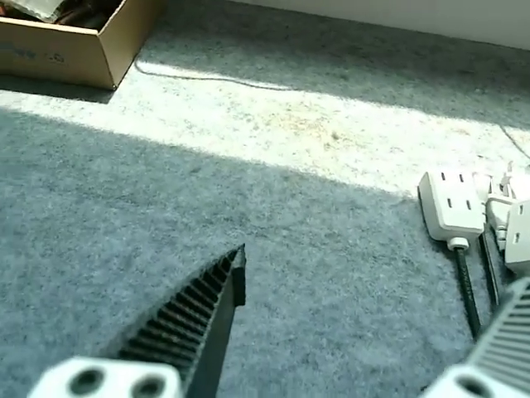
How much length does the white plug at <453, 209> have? Looks like 53 mm.
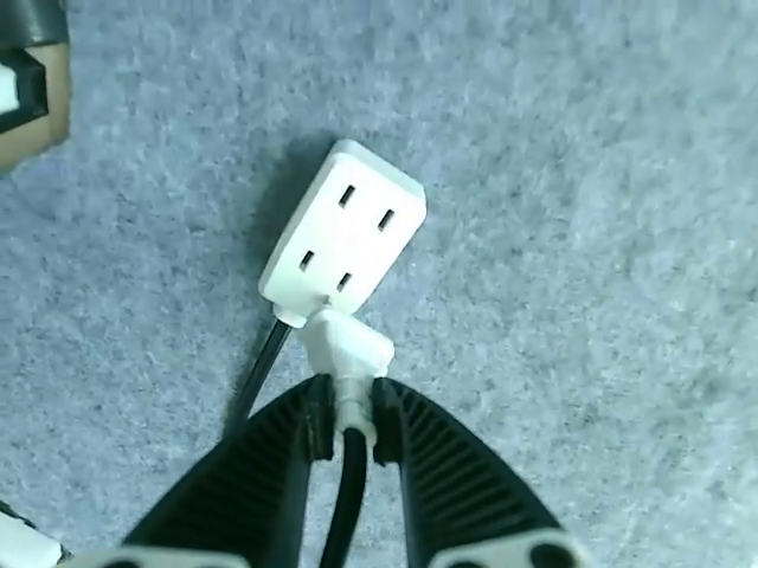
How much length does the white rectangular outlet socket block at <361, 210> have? Looks like 56 mm.
